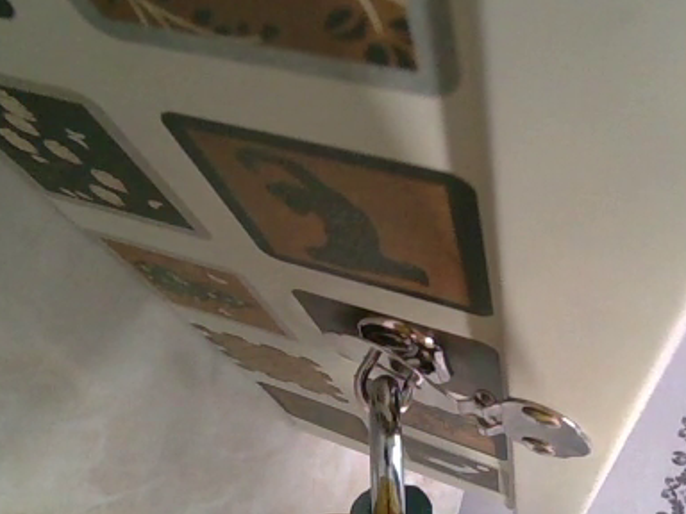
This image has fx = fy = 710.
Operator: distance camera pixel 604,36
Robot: around 35 millimetres
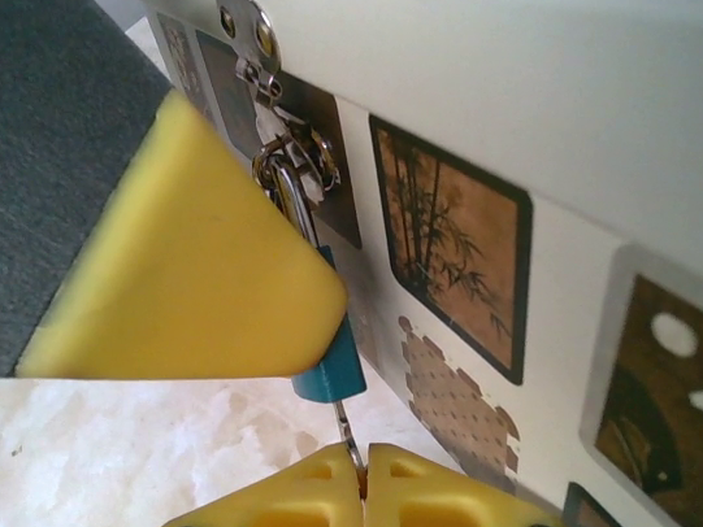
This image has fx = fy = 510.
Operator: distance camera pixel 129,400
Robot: around 216 millimetres
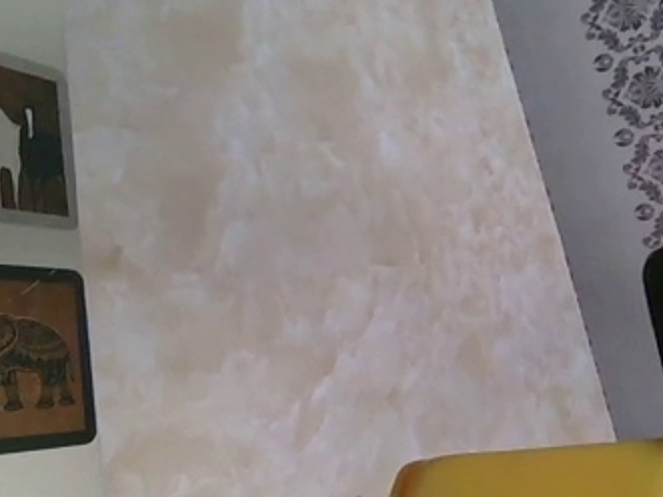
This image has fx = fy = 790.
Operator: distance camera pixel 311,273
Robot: around 370 millimetres
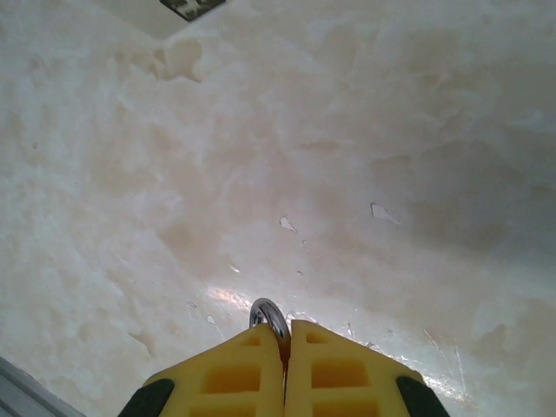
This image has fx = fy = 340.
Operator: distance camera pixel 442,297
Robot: around 162 millimetres
